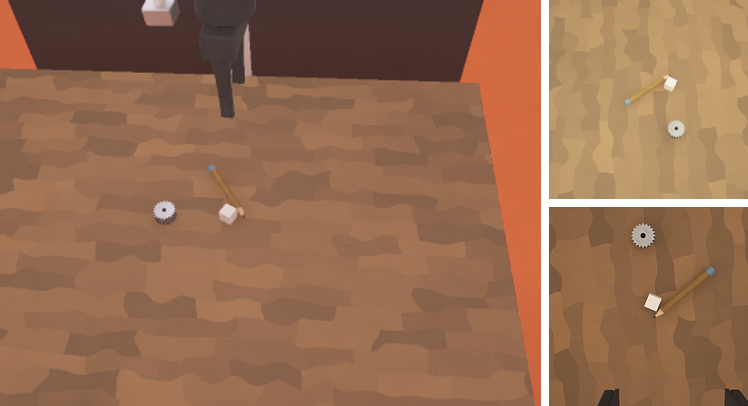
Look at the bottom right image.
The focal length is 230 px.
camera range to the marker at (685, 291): 37.9 centimetres
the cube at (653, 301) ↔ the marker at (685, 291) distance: 5.7 centimetres
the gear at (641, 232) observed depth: 36.2 centimetres
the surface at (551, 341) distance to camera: 42.0 centimetres
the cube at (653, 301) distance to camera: 37.7 centimetres
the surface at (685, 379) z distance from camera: 41.7 centimetres
